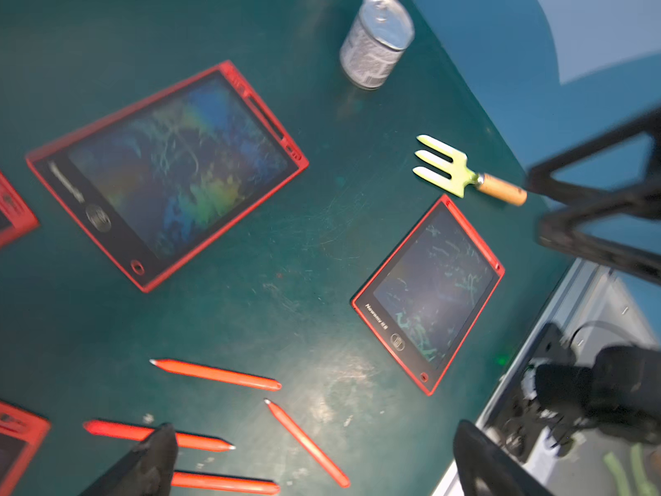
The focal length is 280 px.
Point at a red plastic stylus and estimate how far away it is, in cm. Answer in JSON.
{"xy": [101, 428], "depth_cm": 21.8}
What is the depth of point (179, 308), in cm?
25.4
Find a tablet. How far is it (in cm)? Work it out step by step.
Pixel: (423, 298)
Edge pixels: (390, 255), (472, 325)
Size in the image = sqrt((472 - 390)^2 + (325 - 255)^2) = 108 px
True size ≈ 14.8 cm
Depth = focal length * true size / size in the image = 280 * 14.8 / 108 = 38.4 cm
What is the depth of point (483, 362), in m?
0.371
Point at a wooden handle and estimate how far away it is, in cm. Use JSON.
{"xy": [492, 184], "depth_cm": 41.9}
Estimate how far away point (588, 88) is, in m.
0.405
